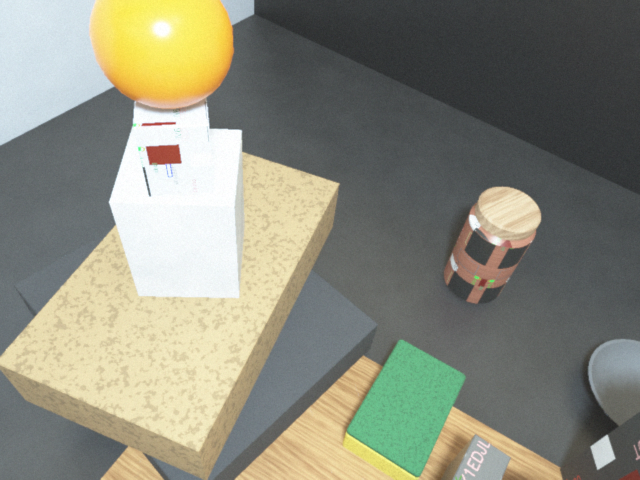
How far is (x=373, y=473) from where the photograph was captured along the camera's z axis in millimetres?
422

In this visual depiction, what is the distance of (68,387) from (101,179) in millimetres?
331

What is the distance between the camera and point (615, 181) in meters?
0.682

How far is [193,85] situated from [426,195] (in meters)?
0.426

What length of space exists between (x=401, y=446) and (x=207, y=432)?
158 mm

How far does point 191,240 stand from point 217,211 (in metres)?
0.034

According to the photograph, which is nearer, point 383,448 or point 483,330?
point 383,448

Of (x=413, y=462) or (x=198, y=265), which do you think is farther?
(x=413, y=462)

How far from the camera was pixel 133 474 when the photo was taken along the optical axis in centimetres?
40.6

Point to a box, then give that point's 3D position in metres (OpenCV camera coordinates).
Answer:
(174, 149), at (-0.080, -0.050, 0.289)

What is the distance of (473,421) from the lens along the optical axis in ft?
1.501

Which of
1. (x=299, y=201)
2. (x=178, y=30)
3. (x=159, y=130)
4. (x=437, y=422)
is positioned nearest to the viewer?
(x=178, y=30)

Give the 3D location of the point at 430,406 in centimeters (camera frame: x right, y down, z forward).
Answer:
(9.0, 13.5, 42.6)

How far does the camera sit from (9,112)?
0.618 metres

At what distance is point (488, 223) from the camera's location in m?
0.461

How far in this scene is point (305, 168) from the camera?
0.651m

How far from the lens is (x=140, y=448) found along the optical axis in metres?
0.367

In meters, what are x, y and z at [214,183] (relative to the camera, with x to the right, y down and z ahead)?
(-0.065, -0.035, 0.325)
